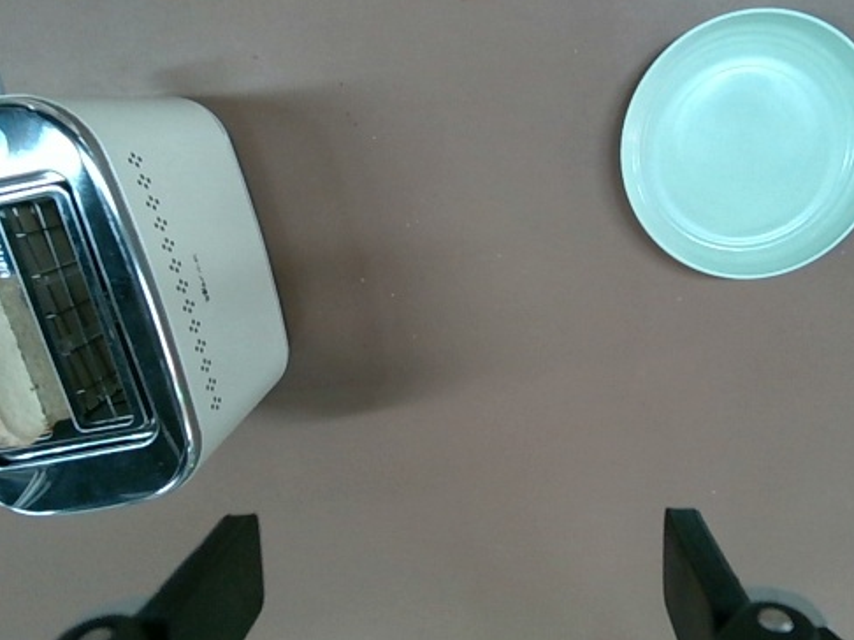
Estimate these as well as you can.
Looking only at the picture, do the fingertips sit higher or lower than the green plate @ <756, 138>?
In the picture, the fingertips appear lower than the green plate @ <756, 138>.
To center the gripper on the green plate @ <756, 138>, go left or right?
With respect to the fingers, the green plate @ <756, 138> is located on the right.
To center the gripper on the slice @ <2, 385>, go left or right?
With respect to the fingers, the slice @ <2, 385> is located on the left.
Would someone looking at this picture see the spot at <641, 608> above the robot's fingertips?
No.
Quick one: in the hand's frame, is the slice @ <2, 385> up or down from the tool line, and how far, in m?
The up/down move of the end effector in its own frame that lines it up with the slice @ <2, 385> is 0.021 meters down.
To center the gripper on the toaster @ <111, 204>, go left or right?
With respect to the fingers, the toaster @ <111, 204> is located on the left.
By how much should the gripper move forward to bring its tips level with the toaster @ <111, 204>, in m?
The remaining forward travel before the fingers are even with the toaster @ <111, 204> is 0.217 meters.
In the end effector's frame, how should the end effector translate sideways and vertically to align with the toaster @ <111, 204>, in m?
In the gripper frame, pointing the fingers straight at the toaster @ <111, 204> calls for a shift of 0.210 meters to the left and 0.079 meters up.
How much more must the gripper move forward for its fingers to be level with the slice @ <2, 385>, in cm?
For the fingertips to be even with the slice @ <2, 385>, the arm must advance 20.9 centimeters.
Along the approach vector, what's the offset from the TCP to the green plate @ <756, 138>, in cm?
Counting only the direction the gripper points, the green plate @ <756, 138> is ahead of the jaw tips by 36.8 centimeters.
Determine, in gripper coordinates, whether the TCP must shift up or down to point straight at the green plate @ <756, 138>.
In the gripper's own frame, the vertical direction toward the green plate @ <756, 138> is up.
